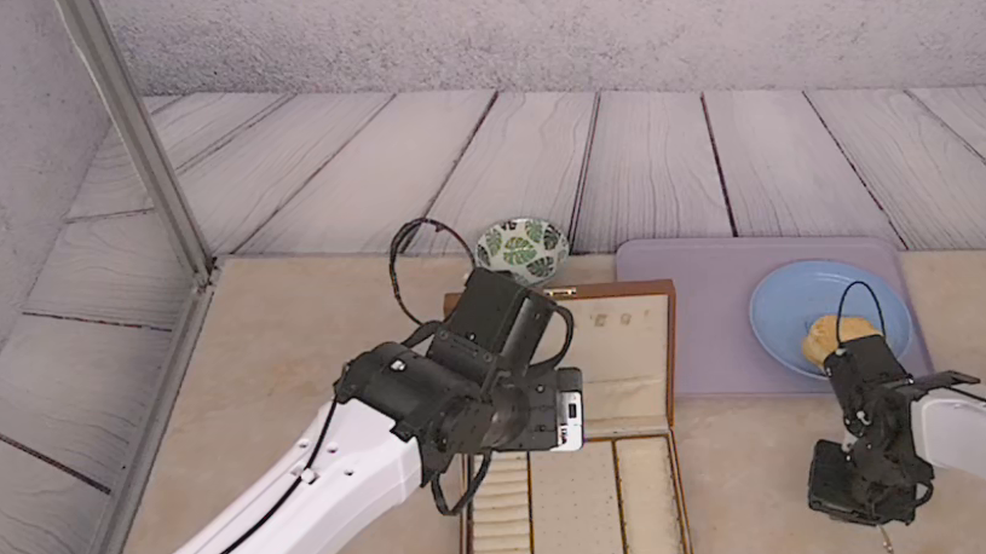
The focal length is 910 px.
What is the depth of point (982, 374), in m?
1.110
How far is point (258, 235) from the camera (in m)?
1.252
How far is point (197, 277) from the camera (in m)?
1.262
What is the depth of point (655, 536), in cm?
92.1
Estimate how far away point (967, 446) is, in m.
0.667
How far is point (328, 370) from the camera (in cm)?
113.0
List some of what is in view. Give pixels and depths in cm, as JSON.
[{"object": "green leaf pattern bowl", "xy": [530, 248], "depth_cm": 121.7}]
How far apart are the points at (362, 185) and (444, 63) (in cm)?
21.5
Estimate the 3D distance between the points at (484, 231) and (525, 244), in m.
0.057
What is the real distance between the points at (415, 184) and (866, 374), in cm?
63.5
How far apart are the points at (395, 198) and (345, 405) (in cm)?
70.4
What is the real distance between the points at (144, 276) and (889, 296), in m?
0.928
